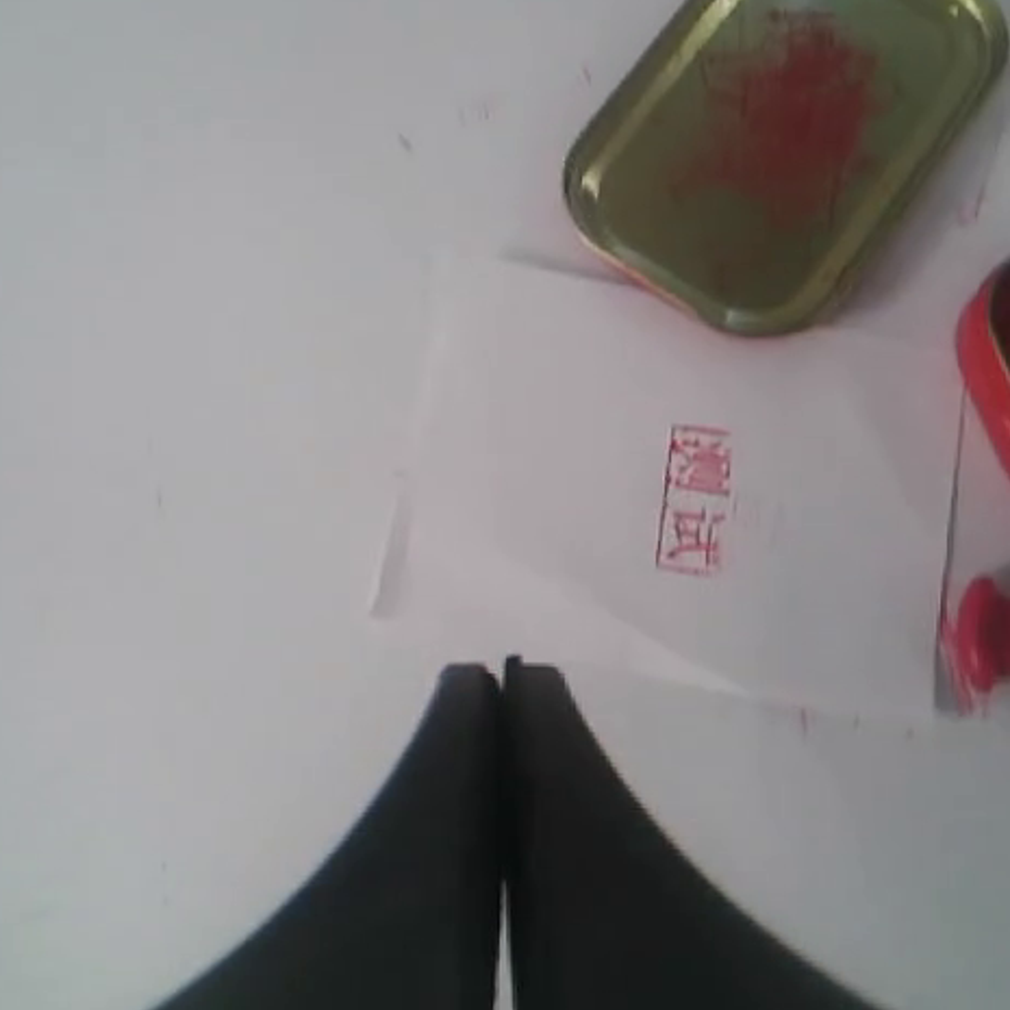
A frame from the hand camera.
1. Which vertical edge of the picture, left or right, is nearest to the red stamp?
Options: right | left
right
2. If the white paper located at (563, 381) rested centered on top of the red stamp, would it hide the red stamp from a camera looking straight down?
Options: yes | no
yes
